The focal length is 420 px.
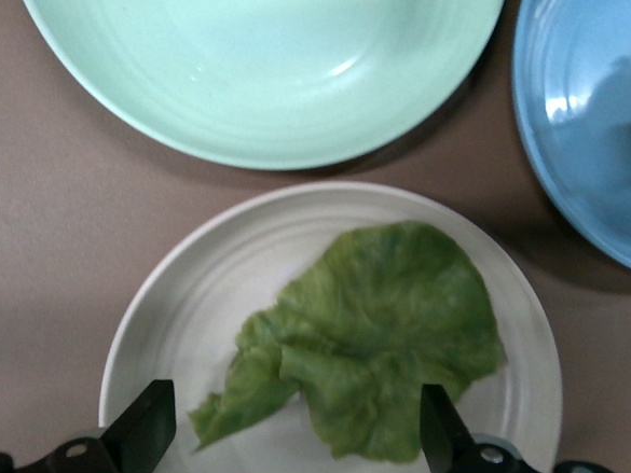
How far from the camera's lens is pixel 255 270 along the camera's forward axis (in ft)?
0.618

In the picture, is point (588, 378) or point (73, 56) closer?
point (73, 56)

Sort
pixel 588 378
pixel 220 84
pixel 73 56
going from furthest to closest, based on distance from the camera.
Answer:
pixel 588 378 → pixel 220 84 → pixel 73 56

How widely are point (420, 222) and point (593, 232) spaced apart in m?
0.080

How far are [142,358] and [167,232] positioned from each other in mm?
56

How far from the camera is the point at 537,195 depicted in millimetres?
203

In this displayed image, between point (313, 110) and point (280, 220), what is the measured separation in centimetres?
5.0

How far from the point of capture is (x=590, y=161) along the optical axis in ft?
0.654

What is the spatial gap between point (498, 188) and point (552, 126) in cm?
3.8

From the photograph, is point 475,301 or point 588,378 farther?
point 588,378

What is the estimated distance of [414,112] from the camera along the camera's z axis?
0.172 m

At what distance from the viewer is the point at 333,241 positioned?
0.188m

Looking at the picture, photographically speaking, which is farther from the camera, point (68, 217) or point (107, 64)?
point (68, 217)

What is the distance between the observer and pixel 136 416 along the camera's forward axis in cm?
12.6

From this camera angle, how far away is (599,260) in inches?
8.17

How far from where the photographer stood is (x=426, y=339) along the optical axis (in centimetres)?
18.8

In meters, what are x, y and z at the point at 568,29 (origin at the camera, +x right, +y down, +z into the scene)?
(0.119, -0.097, 0.194)

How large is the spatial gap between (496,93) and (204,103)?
136 millimetres

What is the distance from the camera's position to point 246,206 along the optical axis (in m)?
0.165

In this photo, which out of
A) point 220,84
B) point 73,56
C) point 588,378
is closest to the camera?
point 73,56

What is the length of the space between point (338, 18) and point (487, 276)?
0.132 metres

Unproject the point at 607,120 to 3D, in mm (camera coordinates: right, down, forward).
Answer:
(143, -57, 200)

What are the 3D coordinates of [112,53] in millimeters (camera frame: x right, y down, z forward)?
(-82, -74, 171)
